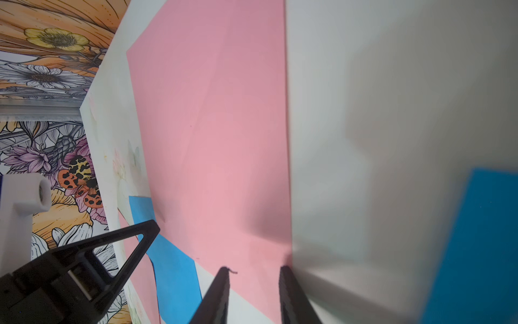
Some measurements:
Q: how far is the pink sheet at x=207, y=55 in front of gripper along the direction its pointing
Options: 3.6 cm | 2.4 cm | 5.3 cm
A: 5.3 cm
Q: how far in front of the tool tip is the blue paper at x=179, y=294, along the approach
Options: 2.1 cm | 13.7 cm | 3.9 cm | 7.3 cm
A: 7.3 cm
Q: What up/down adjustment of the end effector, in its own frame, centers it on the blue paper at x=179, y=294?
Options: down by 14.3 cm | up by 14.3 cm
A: down by 14.3 cm
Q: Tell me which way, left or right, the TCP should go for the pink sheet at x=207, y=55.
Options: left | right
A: left
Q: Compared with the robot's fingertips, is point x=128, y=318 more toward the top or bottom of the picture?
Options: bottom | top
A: bottom
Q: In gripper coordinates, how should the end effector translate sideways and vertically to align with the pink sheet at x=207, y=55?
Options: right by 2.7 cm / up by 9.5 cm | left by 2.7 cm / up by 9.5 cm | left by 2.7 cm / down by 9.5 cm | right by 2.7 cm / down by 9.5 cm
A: left by 2.7 cm / up by 9.5 cm
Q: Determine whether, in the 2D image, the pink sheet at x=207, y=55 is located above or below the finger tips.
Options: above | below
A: above
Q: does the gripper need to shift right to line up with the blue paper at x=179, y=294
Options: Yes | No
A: No
